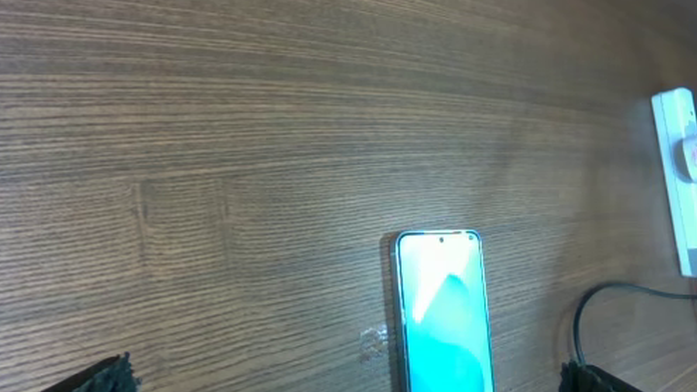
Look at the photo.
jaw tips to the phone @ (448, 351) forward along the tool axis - 13.9 cm
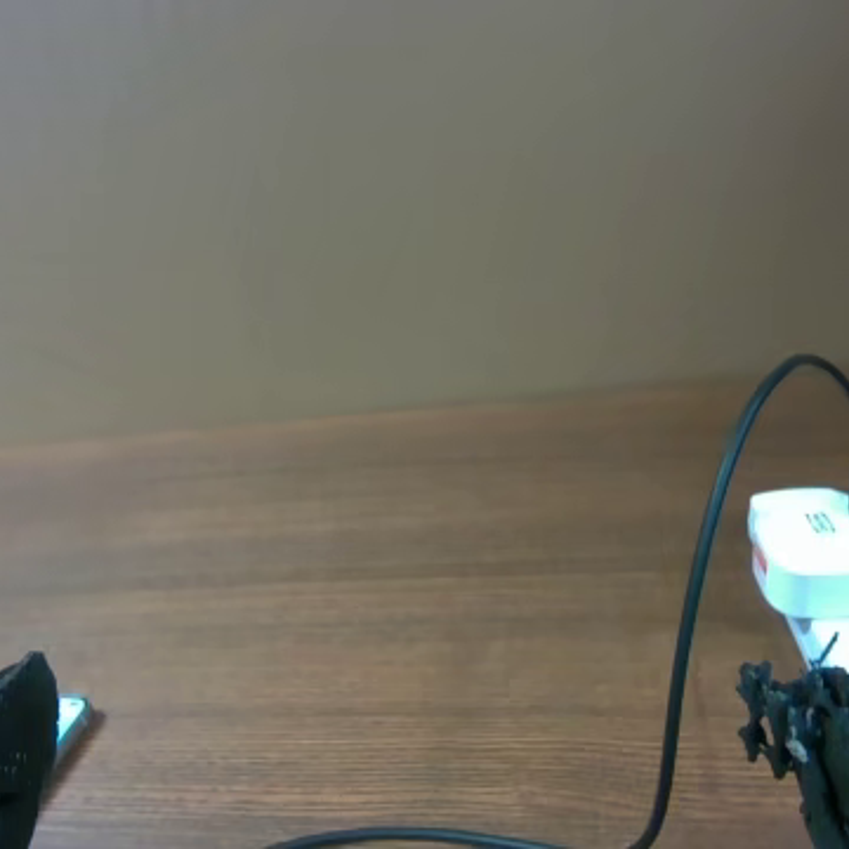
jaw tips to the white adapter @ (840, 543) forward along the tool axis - 19.4 cm
